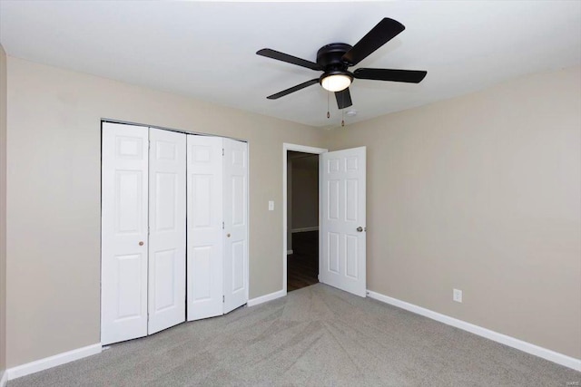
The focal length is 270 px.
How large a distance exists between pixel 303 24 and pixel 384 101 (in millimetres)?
1723

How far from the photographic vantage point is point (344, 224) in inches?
155

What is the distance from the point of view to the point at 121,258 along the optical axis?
2.56 metres

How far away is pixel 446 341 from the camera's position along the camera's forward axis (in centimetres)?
260

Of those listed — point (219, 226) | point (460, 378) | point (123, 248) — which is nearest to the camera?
point (460, 378)

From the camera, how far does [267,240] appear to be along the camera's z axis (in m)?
3.65

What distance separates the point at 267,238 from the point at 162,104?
203 cm

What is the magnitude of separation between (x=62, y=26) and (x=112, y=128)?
945 mm

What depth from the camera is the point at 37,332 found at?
2.18 meters

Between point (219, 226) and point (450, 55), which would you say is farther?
point (219, 226)

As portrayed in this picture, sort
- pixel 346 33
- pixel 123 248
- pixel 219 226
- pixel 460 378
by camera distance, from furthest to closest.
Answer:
pixel 219 226 > pixel 123 248 > pixel 460 378 > pixel 346 33

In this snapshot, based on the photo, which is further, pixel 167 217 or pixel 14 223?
pixel 167 217

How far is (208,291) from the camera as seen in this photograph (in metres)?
3.08

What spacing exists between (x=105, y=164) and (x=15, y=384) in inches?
70.7

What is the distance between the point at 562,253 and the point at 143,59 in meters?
3.79

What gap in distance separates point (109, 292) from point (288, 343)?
173 centimetres

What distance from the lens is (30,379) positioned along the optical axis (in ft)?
6.82

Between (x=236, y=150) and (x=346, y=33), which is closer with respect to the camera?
(x=346, y=33)

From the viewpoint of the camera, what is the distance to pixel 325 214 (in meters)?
4.21

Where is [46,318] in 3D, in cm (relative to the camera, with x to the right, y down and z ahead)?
(-200, 103, 222)

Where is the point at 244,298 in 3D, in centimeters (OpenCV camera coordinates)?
(-58, 133, 341)

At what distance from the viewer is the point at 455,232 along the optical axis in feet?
9.62

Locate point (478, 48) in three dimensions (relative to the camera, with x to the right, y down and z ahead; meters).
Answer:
(1.36, -1.05, 1.95)
